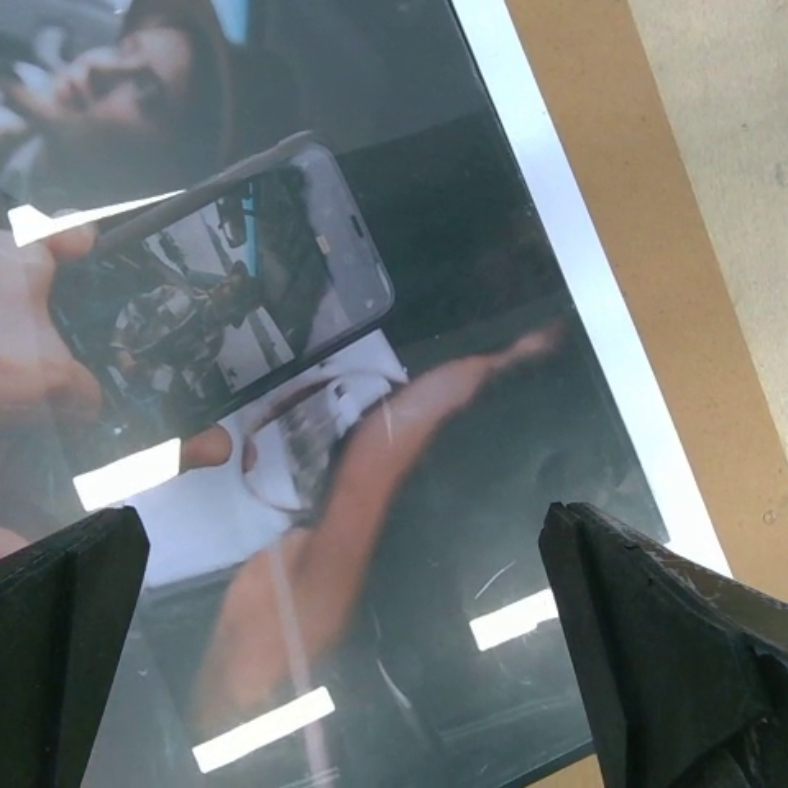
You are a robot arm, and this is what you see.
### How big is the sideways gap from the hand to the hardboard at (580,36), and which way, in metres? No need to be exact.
Something like 0.08 m right.

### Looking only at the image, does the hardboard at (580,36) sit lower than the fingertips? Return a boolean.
False.

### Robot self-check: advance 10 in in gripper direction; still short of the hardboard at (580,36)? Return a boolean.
False

